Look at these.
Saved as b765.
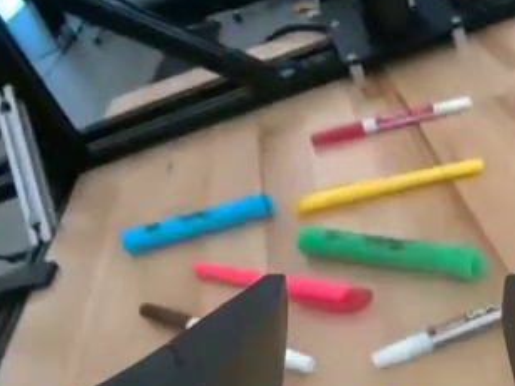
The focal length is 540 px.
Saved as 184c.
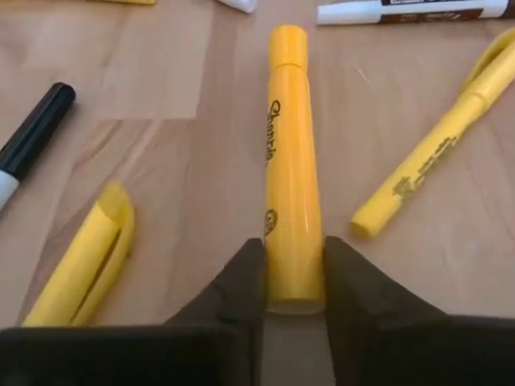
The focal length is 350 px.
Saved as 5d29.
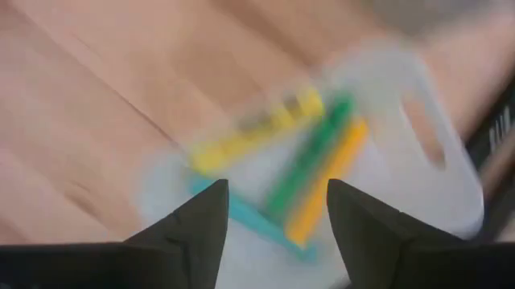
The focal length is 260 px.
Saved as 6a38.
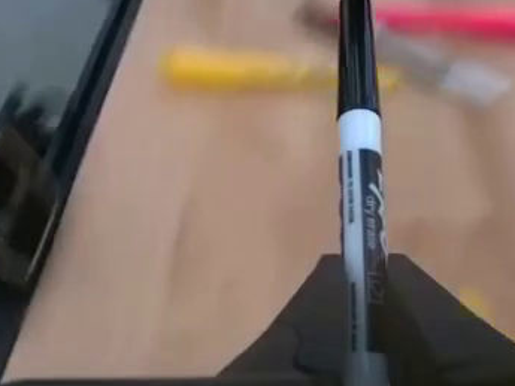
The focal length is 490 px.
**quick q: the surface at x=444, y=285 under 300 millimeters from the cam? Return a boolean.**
true

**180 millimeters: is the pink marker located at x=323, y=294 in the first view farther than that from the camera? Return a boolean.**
true

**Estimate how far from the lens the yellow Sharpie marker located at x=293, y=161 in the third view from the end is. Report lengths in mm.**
Estimated at 114 millimeters.

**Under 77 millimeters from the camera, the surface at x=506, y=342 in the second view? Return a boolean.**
true

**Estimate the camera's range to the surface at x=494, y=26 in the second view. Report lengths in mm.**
Somewhere near 169 millimeters.

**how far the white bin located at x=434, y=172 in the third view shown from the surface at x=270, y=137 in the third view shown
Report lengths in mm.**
~169 millimeters

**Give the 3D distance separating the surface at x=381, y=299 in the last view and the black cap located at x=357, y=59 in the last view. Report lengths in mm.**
Looks like 59 millimeters.

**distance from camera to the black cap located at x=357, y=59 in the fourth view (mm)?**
Maybe 115 millimeters.

